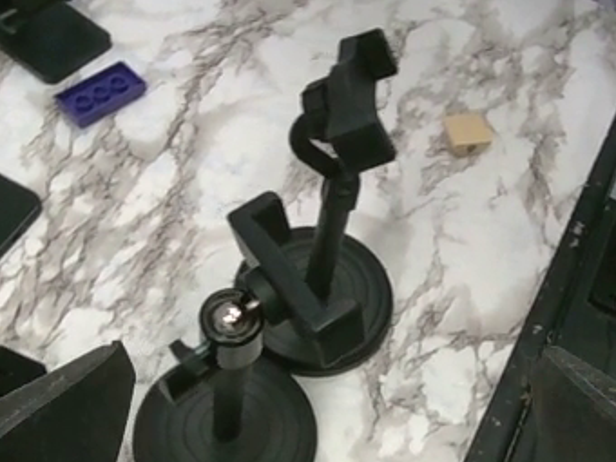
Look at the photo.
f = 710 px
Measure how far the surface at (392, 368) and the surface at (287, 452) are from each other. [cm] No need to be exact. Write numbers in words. ten centimetres
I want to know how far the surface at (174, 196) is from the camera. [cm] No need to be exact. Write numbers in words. fifty-four centimetres
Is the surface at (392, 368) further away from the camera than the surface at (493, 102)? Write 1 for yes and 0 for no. 0
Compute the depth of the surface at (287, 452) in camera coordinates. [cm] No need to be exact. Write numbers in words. forty-three centimetres
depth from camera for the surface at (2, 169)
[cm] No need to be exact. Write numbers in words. fifty-four centimetres
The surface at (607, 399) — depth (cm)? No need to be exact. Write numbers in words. eleven centimetres
